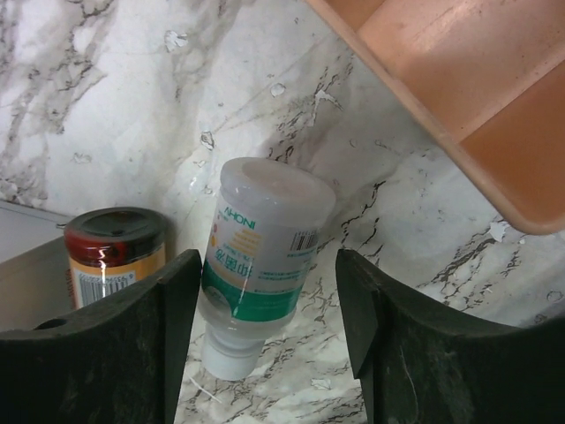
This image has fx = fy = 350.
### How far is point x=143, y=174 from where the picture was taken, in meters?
0.181 meters.

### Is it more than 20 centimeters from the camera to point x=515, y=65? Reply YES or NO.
NO.

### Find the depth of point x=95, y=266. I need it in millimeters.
152 millimeters.

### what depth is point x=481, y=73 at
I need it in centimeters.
12.3 centimeters.

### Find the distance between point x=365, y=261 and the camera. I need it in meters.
0.126 meters.

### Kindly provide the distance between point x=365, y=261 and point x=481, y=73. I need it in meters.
0.079 meters.

